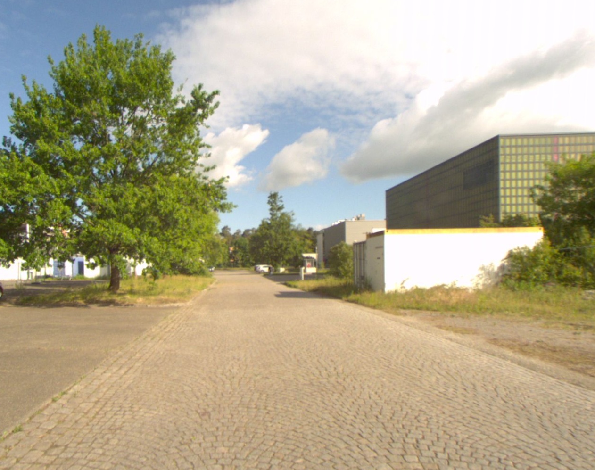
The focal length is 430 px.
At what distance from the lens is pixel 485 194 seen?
36.1 m

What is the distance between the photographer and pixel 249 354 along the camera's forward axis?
7602 mm

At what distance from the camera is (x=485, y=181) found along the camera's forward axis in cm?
3623

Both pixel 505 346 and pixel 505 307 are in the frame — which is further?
pixel 505 307

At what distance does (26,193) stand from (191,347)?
908cm

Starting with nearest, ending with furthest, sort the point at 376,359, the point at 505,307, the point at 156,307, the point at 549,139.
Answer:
the point at 376,359, the point at 505,307, the point at 156,307, the point at 549,139

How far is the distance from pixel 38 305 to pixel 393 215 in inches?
1754

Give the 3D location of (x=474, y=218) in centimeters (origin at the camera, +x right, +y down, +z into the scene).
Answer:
(1328, -107, 3759)

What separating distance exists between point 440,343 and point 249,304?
31.6ft

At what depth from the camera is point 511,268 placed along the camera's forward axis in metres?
18.7

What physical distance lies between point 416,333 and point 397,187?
4504cm

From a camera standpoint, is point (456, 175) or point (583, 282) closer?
point (583, 282)

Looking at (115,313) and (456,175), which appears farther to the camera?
(456,175)

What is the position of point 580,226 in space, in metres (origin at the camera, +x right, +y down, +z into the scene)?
(11.18, -0.19, 20.37)

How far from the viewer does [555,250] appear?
1966 cm

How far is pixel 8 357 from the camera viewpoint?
21.7 ft

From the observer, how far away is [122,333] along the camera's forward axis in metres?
9.62

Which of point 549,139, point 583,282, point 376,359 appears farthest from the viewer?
point 549,139

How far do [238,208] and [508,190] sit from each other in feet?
76.2

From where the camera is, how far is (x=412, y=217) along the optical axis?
49094mm

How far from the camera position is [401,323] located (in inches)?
464

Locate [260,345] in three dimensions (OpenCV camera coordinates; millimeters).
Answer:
(-821, 2221, 8454)

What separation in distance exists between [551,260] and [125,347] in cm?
1667
